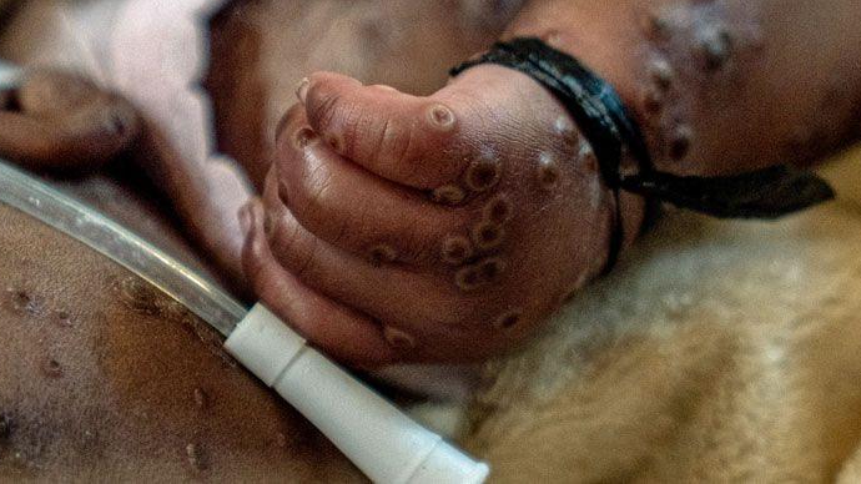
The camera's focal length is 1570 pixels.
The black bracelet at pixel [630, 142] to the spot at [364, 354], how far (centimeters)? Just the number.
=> 4.5
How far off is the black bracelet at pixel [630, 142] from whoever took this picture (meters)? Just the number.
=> 0.207
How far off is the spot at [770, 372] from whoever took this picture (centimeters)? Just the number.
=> 22.1
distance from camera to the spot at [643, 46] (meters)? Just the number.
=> 0.218
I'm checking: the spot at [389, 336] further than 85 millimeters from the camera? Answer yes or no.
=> Yes
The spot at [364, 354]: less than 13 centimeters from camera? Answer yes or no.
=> No
